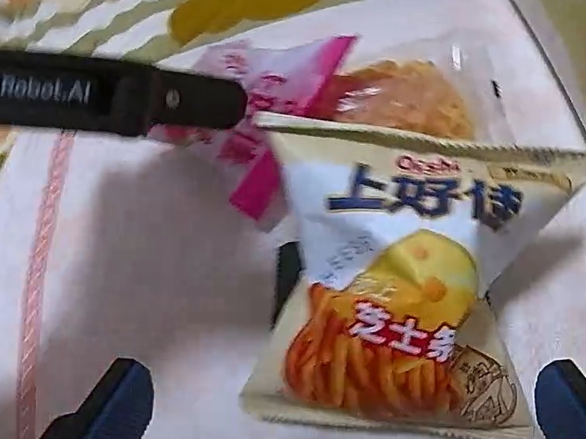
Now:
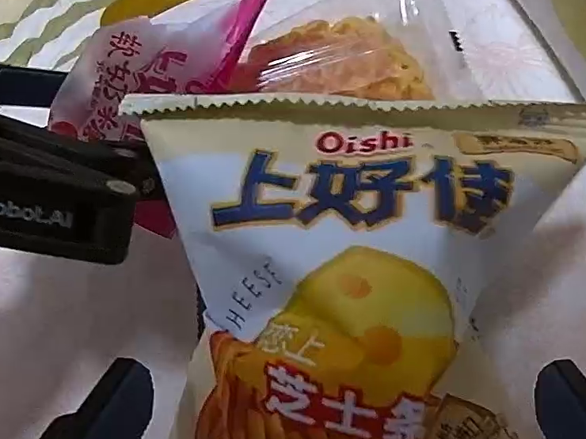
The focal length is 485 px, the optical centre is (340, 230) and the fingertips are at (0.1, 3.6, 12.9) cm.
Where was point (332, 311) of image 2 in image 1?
[404, 267]
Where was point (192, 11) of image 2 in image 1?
[280, 36]
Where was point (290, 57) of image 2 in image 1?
[366, 89]
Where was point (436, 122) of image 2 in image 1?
[476, 155]
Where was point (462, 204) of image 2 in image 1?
[489, 210]
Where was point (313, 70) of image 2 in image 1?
[385, 103]
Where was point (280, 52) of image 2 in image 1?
[358, 84]
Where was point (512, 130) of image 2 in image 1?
[528, 165]
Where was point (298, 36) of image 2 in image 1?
[373, 73]
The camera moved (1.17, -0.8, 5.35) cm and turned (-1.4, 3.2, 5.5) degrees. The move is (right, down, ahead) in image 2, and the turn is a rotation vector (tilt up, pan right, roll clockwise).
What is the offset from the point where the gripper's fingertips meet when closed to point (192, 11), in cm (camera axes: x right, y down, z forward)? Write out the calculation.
Same point in image 1: (280, 36)
Lens distortion: too large to triangulate
Estimated depth ~ 25.8 cm
Right of the camera ~ -8.8 cm
Down from the camera ~ -13.0 cm
Offset = (right, down, depth) - fingertips = (-8.8, -13.0, 25.8) - (0.1, 3.6, 12.9) = (-8.9, -16.6, 12.9) cm
Is that point where the fingertips would close? no
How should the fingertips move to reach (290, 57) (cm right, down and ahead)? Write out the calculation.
Same point in image 1: (366, 89)
Lens distortion: small
Corrected for the turn = (366, 89) rotated by (1.4, -3.2, -5.5) degrees = (325, 76)
Shift in x = 325 - 290 = 35 px
Pixels from centre = 325 - 340 = -15 px
Depth = (focal length * move right - pixels from centre * move ahead) / shift = (485 * 1.17 - (-15) * 5.35) / 35 = (567.45 - (-80.25)) / 35 = 647.7 / 35 = 18.5 cm
Right of the camera ~ -2.0 cm
Down from the camera ~ -6.9 cm
Offset = (right, down, depth) - fingertips = (-2.0, -6.9, 18.5) - (0.1, 3.6, 12.9) = (-2.1, -10.5, 5.6) cm
Is that point where the fingertips would close? no
